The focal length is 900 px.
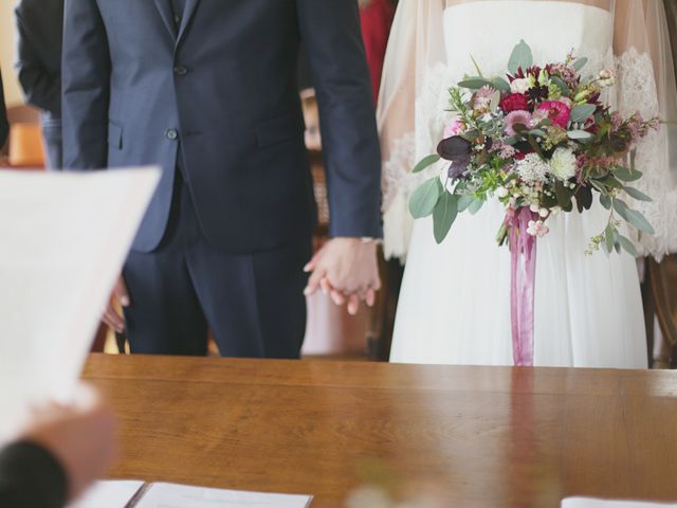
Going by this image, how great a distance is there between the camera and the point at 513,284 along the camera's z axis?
214 centimetres

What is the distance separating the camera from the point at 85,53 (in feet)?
6.26

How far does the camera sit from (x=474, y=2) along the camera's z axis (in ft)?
7.47

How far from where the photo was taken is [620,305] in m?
2.38

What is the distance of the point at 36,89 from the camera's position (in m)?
2.84

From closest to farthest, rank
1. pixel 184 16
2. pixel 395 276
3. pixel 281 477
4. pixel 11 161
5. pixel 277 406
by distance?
pixel 281 477, pixel 277 406, pixel 184 16, pixel 395 276, pixel 11 161

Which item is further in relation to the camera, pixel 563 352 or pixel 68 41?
pixel 563 352

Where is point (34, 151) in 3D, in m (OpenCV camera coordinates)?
(-1.96, -0.66, 5.80)

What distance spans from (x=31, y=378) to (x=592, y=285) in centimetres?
201

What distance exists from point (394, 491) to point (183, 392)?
1.48 feet

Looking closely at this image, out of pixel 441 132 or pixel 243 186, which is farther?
pixel 441 132

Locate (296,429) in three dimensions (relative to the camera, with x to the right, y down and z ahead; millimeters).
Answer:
(-55, 232, 1191)

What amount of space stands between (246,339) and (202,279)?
0.54 feet

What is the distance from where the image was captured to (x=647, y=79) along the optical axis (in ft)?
7.32

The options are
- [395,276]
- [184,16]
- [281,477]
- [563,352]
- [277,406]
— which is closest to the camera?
[281,477]

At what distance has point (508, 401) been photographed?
4.17 feet

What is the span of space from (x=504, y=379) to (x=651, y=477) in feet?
1.16

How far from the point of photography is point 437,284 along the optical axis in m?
2.44

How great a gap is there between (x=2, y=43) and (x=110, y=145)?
14.9 feet

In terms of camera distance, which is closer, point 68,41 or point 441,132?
point 68,41

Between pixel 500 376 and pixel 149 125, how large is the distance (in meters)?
0.94

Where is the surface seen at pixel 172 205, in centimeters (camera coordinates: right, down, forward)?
(-35, -10, 189)

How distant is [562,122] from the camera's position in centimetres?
184
